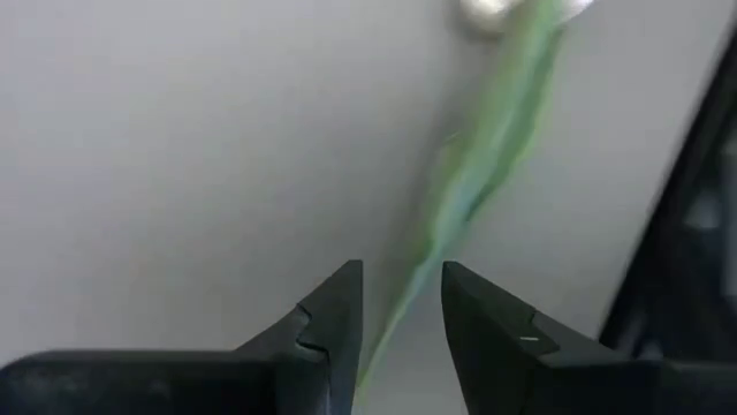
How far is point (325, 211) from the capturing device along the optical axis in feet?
0.365

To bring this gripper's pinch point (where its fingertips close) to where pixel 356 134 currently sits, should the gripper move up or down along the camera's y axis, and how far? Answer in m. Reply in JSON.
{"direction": "up", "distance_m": 0.040}

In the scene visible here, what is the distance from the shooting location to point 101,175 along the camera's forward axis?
0.098 m

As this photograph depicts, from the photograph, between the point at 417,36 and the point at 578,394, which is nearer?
the point at 578,394

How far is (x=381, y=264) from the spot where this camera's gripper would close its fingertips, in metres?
0.012

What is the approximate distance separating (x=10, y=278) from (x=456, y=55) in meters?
0.138

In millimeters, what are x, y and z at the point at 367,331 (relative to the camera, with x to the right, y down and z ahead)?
(-1, 41, 125)

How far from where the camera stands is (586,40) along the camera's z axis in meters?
0.109

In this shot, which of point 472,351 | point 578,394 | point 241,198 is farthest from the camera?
point 241,198

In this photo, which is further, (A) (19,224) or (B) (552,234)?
(B) (552,234)

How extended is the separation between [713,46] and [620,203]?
0.054 meters

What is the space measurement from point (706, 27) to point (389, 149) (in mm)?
104

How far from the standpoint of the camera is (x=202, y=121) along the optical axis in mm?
99

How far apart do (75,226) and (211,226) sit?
1.40 inches

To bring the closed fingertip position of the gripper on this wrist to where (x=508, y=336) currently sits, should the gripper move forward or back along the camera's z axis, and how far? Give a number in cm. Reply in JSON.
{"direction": "back", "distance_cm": 4.4}

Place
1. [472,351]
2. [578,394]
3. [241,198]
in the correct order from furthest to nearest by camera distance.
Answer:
1. [241,198]
2. [472,351]
3. [578,394]

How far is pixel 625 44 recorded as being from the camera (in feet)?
0.363

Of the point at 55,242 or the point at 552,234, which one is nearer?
the point at 55,242

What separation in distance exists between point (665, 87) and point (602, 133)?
0.024 meters

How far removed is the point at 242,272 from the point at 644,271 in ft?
0.442

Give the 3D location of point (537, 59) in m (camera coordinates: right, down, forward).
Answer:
(0.048, -0.043, 0.106)

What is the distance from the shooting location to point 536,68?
0.350ft

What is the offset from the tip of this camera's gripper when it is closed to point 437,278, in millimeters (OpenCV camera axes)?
(12, 4, 14)

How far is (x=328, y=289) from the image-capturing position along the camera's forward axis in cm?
8.2

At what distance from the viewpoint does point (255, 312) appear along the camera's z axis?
117 mm

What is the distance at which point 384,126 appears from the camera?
0.107m

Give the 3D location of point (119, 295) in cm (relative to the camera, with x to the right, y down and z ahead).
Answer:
(-7.4, 2.5, 10.9)
